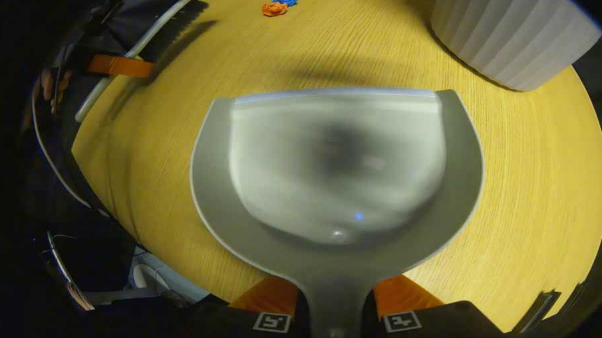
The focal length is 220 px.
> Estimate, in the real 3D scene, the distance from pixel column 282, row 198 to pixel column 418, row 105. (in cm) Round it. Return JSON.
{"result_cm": 14}
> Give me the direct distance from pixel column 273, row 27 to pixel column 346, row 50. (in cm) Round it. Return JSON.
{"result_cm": 12}
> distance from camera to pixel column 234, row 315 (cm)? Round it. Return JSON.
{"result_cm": 7}
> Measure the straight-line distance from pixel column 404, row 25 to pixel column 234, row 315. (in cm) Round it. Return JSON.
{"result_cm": 35}
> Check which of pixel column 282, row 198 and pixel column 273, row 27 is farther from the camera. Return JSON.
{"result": "pixel column 273, row 27"}
